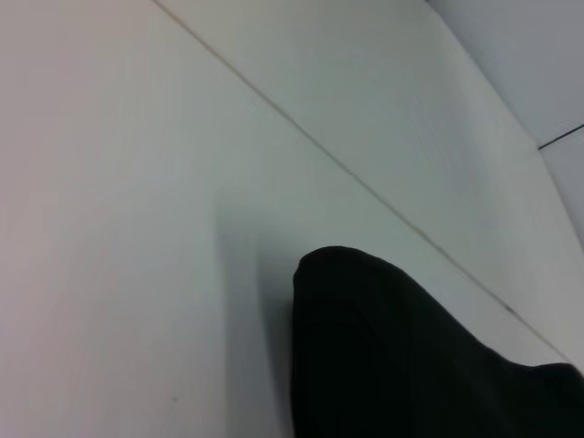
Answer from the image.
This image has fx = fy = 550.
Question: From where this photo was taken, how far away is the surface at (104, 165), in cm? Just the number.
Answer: 18.7

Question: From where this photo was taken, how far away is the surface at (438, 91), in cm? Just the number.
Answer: 63.3

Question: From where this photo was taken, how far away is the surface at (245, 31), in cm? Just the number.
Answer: 32.0

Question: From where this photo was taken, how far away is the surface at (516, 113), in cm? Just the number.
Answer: 99.5

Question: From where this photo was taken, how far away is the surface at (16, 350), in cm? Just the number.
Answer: 13.7

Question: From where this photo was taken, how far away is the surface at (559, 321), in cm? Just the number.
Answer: 57.3

